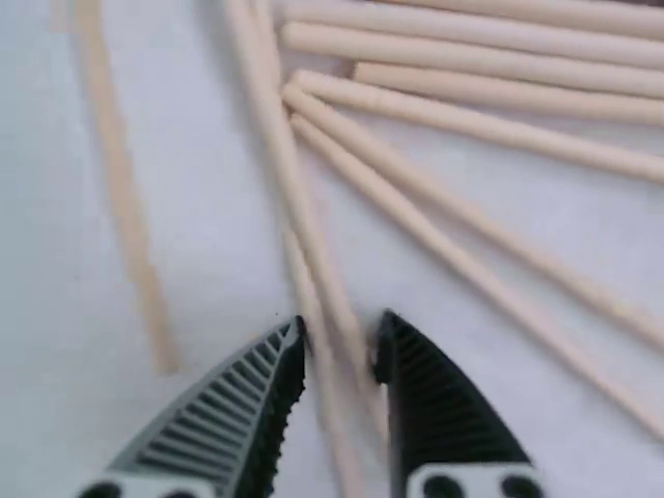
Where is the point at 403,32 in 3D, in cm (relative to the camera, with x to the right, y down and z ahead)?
(1.9, -5.1, 11.5)

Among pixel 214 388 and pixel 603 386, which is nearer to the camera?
pixel 214 388

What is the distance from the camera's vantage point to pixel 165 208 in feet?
0.43

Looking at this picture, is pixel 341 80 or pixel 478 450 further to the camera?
pixel 341 80

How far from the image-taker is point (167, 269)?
5.41 inches

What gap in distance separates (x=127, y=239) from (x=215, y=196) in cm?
2.8

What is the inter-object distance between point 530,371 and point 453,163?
7.0 cm

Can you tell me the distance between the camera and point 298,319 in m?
0.14

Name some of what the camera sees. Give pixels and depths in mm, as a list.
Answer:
- single chopstick (119, 187): 128 mm

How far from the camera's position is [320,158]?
0.12m

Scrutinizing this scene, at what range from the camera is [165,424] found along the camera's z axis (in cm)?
9.1

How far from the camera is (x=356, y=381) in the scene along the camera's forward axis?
0.15m

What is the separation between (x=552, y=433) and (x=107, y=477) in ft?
0.44

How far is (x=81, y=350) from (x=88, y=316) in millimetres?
12

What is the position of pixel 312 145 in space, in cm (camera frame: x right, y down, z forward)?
(-0.3, -2.6, 12.3)

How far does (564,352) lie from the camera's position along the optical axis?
139 mm

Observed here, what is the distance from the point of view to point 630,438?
0.15 metres
